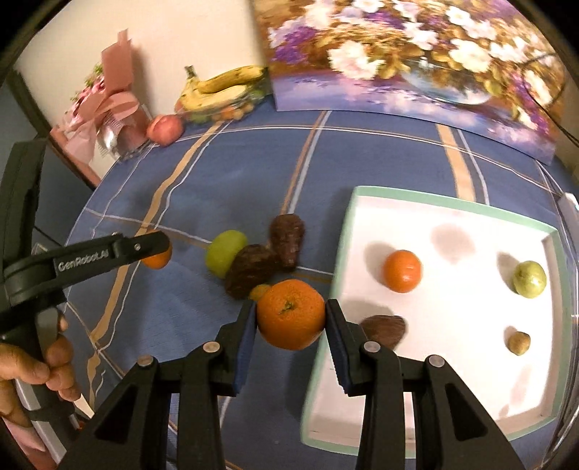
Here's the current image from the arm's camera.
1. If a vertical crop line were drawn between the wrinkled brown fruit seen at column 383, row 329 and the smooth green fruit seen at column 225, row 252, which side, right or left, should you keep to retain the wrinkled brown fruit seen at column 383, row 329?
right
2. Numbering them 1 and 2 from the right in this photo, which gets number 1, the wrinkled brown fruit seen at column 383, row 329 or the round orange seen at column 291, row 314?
the wrinkled brown fruit
